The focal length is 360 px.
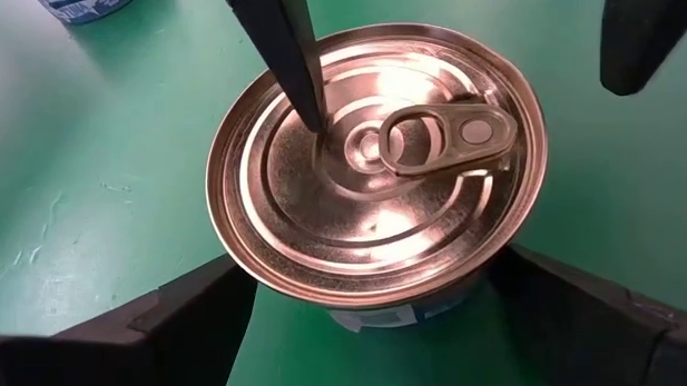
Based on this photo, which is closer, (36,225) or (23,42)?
(36,225)

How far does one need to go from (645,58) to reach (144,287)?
0.165 metres

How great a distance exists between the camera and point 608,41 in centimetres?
8.7

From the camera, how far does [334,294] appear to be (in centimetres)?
7.6

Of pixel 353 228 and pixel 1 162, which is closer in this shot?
pixel 353 228

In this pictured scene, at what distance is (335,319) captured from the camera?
0.369 ft

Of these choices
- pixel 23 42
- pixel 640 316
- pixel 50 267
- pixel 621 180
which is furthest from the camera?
pixel 23 42

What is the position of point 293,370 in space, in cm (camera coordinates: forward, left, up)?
(10.8, 1.5, -5.4)

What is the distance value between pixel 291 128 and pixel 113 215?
10.3 centimetres

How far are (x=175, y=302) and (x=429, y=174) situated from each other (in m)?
0.060

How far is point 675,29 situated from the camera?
0.246ft

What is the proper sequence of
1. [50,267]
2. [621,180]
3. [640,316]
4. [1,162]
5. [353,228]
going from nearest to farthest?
1. [640,316]
2. [353,228]
3. [621,180]
4. [50,267]
5. [1,162]

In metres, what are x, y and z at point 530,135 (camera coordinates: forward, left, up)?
(0.083, -0.043, 0.013)

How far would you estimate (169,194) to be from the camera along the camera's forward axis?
0.153 metres

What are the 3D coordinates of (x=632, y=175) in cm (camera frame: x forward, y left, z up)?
(11.1, -9.1, 0.6)

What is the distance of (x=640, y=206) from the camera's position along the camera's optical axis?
0.106 metres

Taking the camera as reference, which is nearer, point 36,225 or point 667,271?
point 667,271

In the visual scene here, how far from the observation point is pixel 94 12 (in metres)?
0.244

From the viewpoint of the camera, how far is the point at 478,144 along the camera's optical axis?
0.275ft

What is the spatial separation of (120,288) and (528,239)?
5.72 inches

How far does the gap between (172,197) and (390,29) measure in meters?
0.109

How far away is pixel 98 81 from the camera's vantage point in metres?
0.209

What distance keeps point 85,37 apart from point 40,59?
3.2 centimetres
